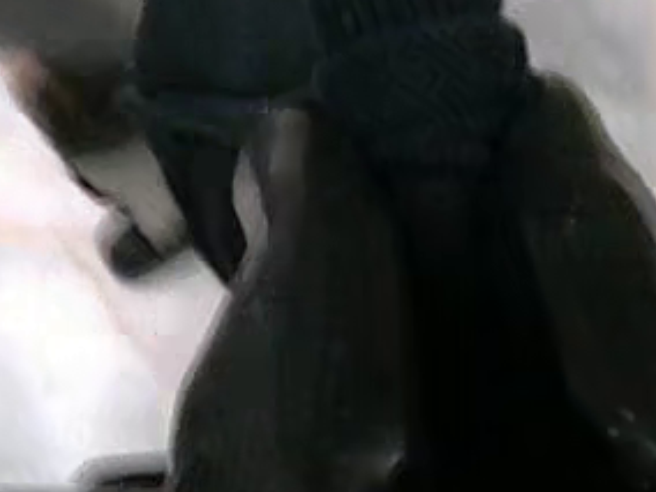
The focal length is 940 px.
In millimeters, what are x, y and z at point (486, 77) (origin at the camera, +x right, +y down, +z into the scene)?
(13, -14, 77)

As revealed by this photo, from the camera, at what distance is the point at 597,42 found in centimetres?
86.2

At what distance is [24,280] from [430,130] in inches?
33.12

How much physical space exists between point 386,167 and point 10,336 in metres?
0.834

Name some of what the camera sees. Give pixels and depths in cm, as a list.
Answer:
- dark cloth (421, 93): 7.7 cm

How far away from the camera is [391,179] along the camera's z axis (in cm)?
7.6

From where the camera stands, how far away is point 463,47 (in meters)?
0.077

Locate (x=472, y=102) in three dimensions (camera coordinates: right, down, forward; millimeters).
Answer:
(12, -12, 77)

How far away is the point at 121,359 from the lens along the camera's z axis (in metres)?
0.835

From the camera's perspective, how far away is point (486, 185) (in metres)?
0.074

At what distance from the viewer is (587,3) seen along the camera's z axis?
0.870 m

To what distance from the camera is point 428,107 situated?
0.077 metres

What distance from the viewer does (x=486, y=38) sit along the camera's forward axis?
0.255 ft
